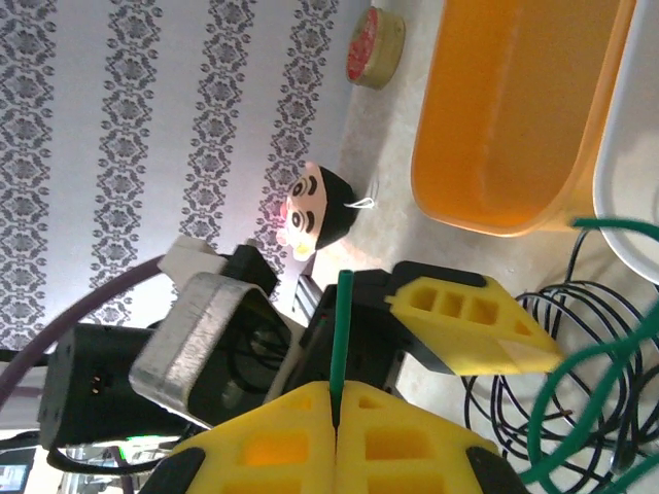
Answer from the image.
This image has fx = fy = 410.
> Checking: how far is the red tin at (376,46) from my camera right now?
Approx. 50.7 cm.
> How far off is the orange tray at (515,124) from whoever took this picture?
Approx. 32.0 cm.
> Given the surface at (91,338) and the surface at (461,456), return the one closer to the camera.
The surface at (461,456).
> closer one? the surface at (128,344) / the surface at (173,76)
The surface at (128,344).
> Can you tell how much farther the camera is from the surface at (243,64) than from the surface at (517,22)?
Approx. 33.2 cm.
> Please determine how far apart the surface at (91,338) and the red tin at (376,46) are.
Approx. 47.0 cm.
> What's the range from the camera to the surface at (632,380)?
Approx. 22.1 cm.
